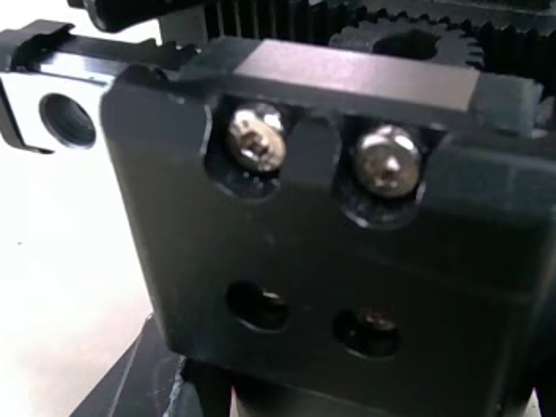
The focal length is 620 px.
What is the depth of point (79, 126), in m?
0.067
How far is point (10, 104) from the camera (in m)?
0.066
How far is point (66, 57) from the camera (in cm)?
6.5
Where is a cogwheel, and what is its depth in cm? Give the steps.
Location: (402, 38)
Edges: (344, 29), (481, 49)
Span in pixels = √((481 − 344)² + (49 − 29)²) = 138 px
Physical span ≈ 1.4 cm
Depth = focal length × physical span ÷ span in pixels = 620 × 1.4 ÷ 138 = 6.3 cm
